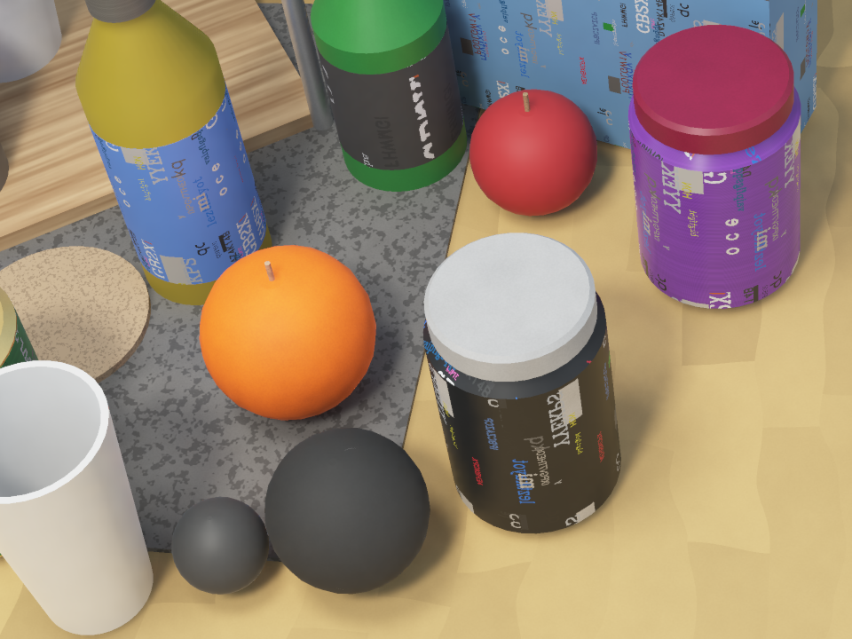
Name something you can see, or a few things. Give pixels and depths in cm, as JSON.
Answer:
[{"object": "coaster", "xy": [80, 306], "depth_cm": 93.0}, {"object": "ball", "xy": [347, 510], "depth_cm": 76.4}]

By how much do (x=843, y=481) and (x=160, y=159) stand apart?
1.049ft

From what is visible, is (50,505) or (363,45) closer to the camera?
(50,505)

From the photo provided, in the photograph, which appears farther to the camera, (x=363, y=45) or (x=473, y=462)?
(x=363, y=45)

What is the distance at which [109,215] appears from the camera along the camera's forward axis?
0.973m

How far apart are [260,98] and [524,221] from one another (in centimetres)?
15.9

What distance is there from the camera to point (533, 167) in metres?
0.897

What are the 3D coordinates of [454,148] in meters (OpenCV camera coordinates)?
(0.014, -0.082, 0.953)

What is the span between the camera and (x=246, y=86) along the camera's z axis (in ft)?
3.301

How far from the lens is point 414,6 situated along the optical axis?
34.96 inches

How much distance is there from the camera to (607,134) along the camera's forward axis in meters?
0.951

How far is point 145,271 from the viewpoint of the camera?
0.930 metres

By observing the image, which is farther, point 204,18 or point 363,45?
point 204,18

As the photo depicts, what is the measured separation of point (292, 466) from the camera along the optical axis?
0.779m

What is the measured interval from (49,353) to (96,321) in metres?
0.027

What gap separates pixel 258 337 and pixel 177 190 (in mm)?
87

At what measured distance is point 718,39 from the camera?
832mm

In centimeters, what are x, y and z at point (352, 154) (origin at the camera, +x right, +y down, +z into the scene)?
(-3.5, -7.9, 95.0)
